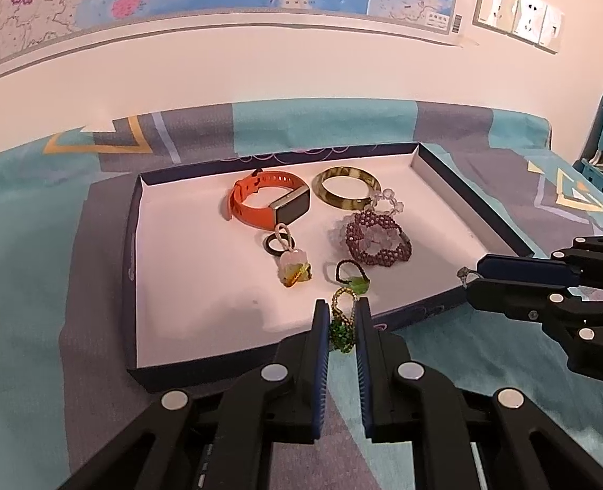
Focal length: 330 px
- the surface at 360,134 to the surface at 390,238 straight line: 0.203 meters
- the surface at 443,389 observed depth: 0.069 meters
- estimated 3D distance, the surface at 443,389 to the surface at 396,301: 0.154 meters
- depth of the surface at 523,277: 0.145 meters
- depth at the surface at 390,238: 0.258 meters
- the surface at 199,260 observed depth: 0.234 meters
